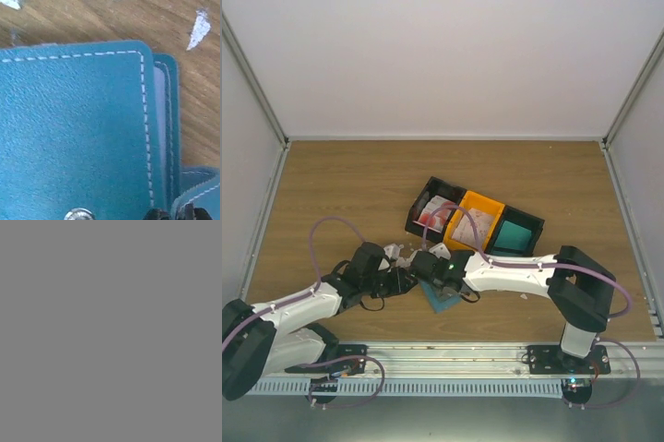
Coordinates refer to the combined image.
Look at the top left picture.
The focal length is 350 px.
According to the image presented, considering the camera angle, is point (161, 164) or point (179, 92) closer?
point (161, 164)

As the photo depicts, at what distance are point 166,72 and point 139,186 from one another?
0.123 ft

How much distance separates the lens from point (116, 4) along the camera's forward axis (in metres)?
0.120

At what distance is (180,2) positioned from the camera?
4.70 inches

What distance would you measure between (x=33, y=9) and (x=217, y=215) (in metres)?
0.091

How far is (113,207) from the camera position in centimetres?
10.4

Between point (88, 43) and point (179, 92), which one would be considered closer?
point (88, 43)

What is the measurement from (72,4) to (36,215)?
68 millimetres

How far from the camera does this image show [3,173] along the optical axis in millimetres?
104

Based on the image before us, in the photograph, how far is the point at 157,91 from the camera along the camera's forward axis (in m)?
0.100

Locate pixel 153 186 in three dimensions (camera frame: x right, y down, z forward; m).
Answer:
(0.013, 0.023, 0.102)

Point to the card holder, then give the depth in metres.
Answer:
(25, 162), 0.103 metres

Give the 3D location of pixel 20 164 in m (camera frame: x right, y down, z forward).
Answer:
(-0.025, 0.015, 0.103)

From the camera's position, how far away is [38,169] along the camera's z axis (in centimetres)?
10.4

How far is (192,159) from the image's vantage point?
125mm

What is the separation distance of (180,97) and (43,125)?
4.9cm

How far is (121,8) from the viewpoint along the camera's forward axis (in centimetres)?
12.0
